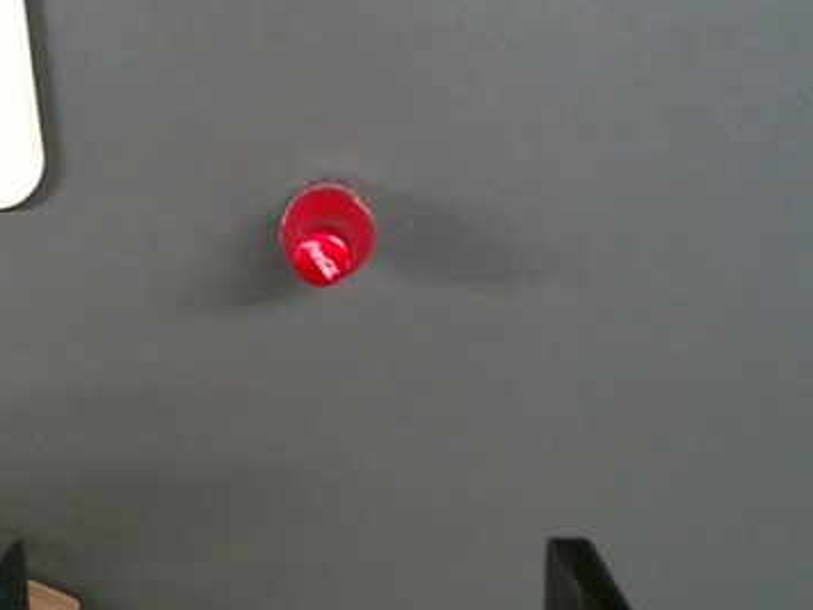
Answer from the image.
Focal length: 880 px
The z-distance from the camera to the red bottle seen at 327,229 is 443 mm.
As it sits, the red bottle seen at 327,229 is 174 mm tall.
